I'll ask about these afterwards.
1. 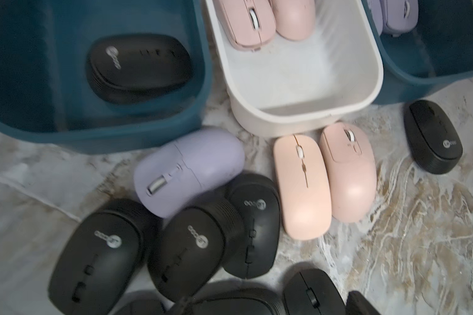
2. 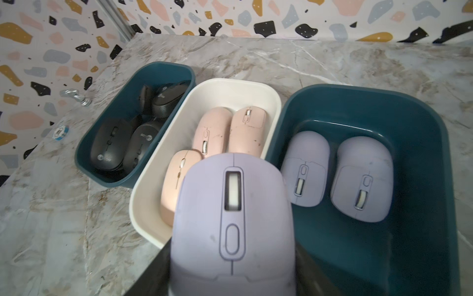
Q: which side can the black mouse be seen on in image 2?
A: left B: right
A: A: left
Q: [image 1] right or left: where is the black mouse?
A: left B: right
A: A: left
